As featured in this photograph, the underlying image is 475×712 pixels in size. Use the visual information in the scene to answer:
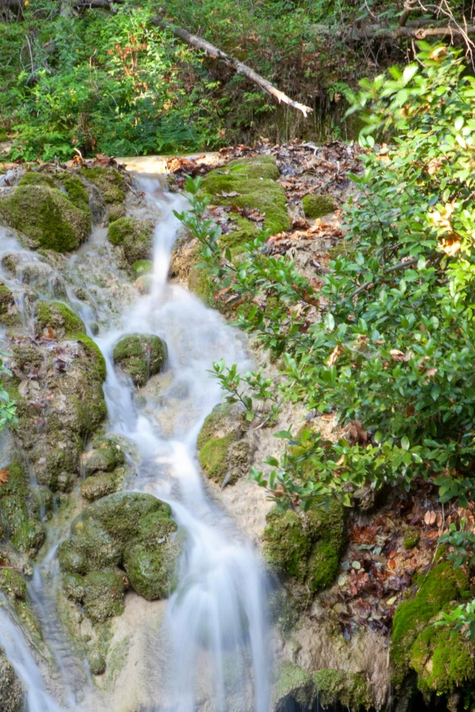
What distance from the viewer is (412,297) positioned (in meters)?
9.02

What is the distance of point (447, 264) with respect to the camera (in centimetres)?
885

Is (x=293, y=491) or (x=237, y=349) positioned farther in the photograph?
(x=237, y=349)

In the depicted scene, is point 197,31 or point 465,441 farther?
point 197,31

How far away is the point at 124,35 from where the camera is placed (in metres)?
18.2

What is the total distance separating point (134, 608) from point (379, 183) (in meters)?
3.54

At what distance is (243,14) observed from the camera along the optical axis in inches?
756

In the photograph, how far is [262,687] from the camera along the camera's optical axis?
33.4 ft

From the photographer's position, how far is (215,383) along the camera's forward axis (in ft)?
40.6

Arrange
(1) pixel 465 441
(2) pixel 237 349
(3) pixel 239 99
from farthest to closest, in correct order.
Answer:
1. (3) pixel 239 99
2. (2) pixel 237 349
3. (1) pixel 465 441

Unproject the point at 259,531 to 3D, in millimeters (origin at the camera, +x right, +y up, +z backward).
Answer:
(170, -1327, -10874)

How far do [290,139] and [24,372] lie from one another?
25.4 ft

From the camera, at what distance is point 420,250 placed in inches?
357

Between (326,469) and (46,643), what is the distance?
246 centimetres

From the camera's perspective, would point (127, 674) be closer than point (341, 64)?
Yes

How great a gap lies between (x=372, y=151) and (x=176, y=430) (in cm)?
329

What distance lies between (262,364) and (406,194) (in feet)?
11.8

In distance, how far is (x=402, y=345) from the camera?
29.1 feet

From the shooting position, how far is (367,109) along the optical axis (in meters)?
17.1

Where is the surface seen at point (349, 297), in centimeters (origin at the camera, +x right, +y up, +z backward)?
(73, 37, -967)

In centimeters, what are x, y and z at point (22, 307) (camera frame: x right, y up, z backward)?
(-184, 41, -1239)

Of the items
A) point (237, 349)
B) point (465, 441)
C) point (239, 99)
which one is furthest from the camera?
point (239, 99)

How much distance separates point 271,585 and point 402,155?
3319 mm
